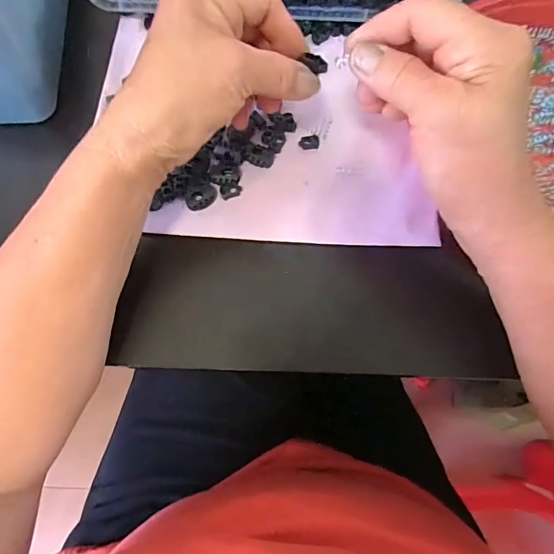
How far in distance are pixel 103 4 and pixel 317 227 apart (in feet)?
0.844

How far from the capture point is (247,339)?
329mm

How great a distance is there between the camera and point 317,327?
1.096ft

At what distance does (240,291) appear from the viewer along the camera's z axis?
0.328 m

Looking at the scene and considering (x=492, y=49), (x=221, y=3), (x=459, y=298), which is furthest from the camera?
(x=459, y=298)

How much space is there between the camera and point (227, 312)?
32.6 cm

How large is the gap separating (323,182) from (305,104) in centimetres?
7.5

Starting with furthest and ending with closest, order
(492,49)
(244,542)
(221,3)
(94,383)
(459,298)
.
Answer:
(459,298) → (94,383) → (244,542) → (221,3) → (492,49)

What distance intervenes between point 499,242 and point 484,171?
0.040 meters

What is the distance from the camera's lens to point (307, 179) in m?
0.324

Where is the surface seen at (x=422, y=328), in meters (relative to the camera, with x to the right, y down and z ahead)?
(0.109, 0.039, 0.323)

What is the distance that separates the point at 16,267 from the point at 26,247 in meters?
0.012

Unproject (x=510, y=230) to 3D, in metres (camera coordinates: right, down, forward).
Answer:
(0.117, -0.023, 0.216)

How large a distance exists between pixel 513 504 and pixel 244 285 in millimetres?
978

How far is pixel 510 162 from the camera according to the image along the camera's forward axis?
0.669ft

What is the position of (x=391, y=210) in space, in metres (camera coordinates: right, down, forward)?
(0.082, -0.048, 0.309)

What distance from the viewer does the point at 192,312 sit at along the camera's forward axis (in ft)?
1.038

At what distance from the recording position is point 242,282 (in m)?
0.327

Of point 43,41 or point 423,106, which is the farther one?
point 43,41

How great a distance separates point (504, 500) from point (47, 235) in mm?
1119

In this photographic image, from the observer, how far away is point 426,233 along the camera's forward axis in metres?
0.306

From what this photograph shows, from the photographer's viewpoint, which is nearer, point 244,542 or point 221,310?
point 244,542
